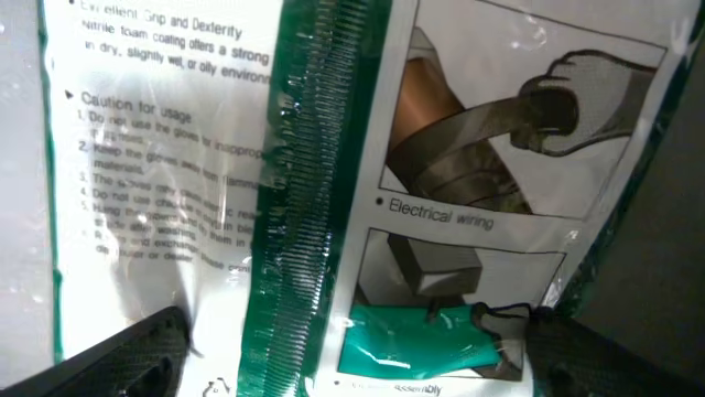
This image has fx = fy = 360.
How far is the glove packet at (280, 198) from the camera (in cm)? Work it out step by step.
Physical size ~ 13.4 cm
Edge pixels: (53, 198), (626, 198)
Size in pixels = 626 - 53 = 573 px
Depth = focal length * physical size / size in pixels = 360 * 13.4 / 573 = 8.4 cm
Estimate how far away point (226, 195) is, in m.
0.080
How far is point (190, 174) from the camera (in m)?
0.081
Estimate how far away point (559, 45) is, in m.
0.073
